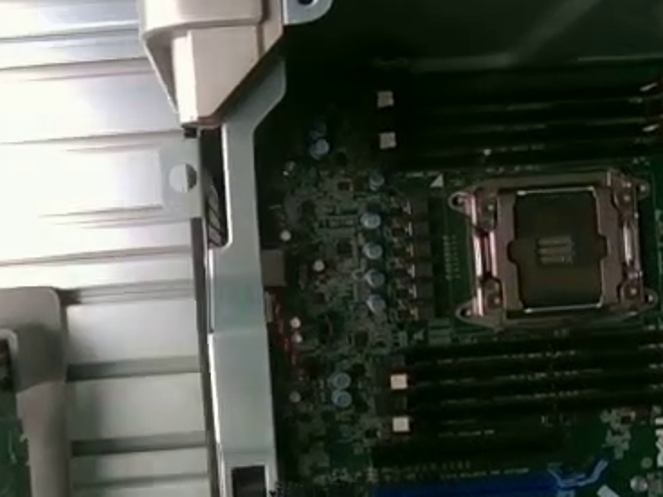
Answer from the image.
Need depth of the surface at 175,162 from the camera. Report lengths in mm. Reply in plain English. The depth of the surface at 175,162 is 218 mm.
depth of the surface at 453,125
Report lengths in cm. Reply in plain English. The surface at 453,125 sits 36.2 cm from the camera.
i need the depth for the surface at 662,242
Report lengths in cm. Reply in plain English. The distance between the lens and the surface at 662,242 is 37.4 cm.
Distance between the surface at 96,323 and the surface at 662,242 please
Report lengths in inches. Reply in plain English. The direct distance between the surface at 96,323 and the surface at 662,242 works out to 11.5 in.
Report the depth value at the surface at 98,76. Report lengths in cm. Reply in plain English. Seen from the camera, the surface at 98,76 lies at a depth of 36.5 cm.
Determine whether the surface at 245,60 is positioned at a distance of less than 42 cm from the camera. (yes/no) Yes.
